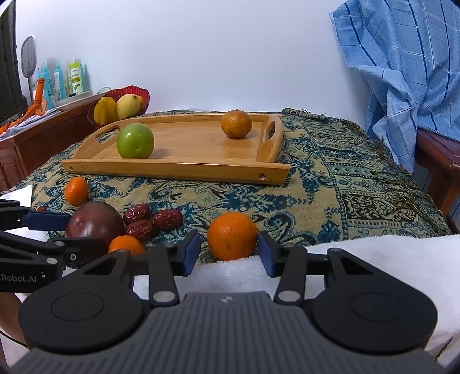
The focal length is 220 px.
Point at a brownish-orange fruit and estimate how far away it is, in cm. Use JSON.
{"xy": [235, 122], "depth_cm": 34.9}
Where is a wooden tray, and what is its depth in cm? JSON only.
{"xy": [192, 148], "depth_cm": 34.2}
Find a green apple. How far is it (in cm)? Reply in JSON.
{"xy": [134, 142], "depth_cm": 27.7}
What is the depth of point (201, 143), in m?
0.361
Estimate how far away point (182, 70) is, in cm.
71.8
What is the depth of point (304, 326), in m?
0.043
